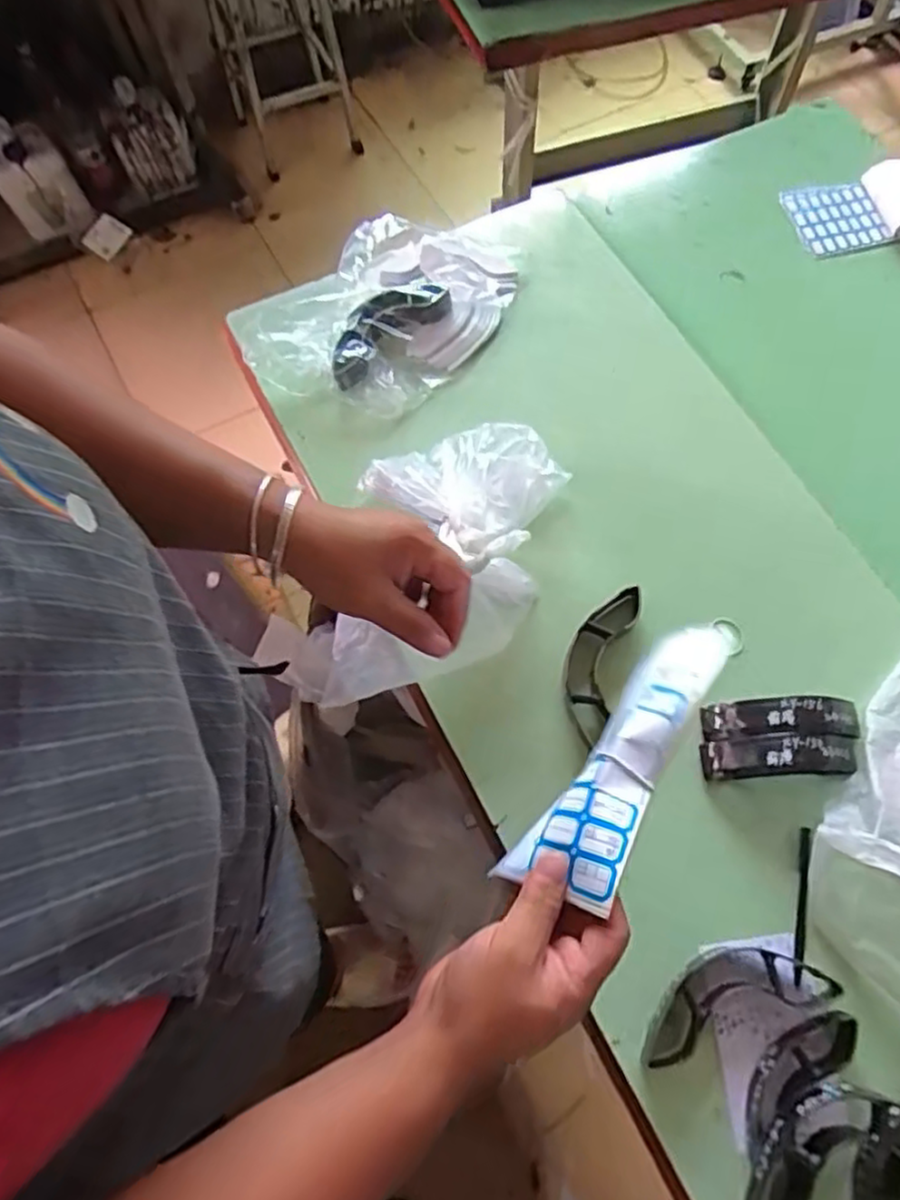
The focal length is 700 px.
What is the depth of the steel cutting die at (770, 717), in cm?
72.4
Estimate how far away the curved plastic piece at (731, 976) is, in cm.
63.8
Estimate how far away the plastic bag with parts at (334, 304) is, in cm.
91.3
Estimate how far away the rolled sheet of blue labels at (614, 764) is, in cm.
44.2
